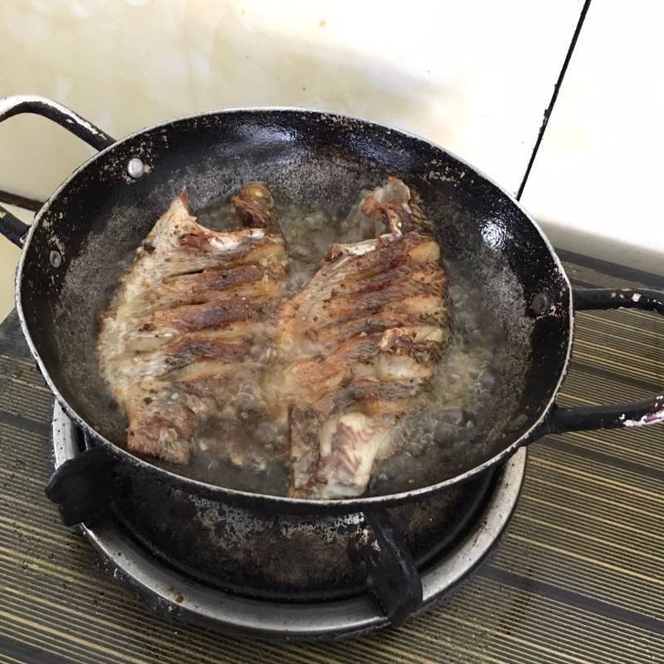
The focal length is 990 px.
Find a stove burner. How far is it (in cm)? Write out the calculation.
Pixel: (291, 612)
Endpoints: (112, 569), (484, 559)
Span in pixels = sqrt((484 - 112)^2 + (569 - 559)^2) = 372 px
Actual span ≈ 21.6 cm
Depth = focal length * actual span / span in pixels = 990 * 21.6 / 372 = 57.5 cm
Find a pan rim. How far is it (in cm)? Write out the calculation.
Pixel: (268, 496)
Endpoints: (15, 285), (559, 384)
Span in pixels = sqrt((559 - 15)^2 + (384 - 285)^2) = 553 px
Actual span ≈ 28.5 cm
Depth = focal length * actual span / span in pixels = 990 * 28.5 / 553 = 51.0 cm
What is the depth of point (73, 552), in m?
0.605
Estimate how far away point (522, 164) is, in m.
0.747
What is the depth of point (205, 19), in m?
0.711
